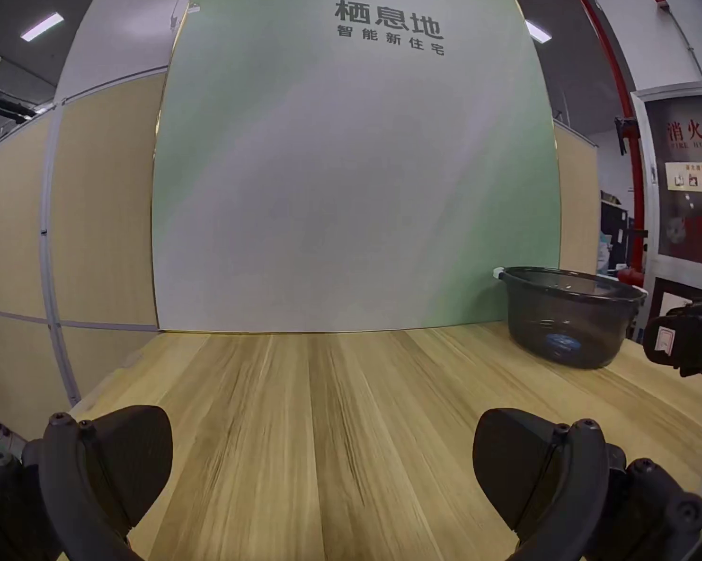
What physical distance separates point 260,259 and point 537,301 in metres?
0.562

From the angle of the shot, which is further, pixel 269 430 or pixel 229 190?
pixel 229 190

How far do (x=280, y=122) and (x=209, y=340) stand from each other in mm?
493

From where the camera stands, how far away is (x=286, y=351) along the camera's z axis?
496 mm

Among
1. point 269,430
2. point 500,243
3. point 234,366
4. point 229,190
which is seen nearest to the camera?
point 269,430

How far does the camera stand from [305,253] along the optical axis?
0.556 meters

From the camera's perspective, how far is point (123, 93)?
395 mm

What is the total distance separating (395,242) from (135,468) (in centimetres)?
58.4

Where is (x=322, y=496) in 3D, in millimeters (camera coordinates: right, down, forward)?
(-21, 199, 195)

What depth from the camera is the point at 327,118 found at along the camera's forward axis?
0.517m

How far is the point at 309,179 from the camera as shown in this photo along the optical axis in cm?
53.3

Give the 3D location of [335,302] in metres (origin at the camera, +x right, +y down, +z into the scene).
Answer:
(-0.033, 0.047, 0.587)

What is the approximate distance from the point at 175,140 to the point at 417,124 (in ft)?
1.819

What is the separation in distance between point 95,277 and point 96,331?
0.481ft

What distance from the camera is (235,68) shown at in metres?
0.451

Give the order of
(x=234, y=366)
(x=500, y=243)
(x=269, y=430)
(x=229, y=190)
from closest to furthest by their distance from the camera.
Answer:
1. (x=269, y=430)
2. (x=234, y=366)
3. (x=229, y=190)
4. (x=500, y=243)

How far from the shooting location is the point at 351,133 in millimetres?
533

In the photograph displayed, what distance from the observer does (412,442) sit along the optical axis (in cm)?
27.2

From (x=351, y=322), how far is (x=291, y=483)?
0.412 m

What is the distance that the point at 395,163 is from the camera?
563mm

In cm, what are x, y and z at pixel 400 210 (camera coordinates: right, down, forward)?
(11.1, -15.5, 58.3)

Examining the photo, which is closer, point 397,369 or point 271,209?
point 397,369
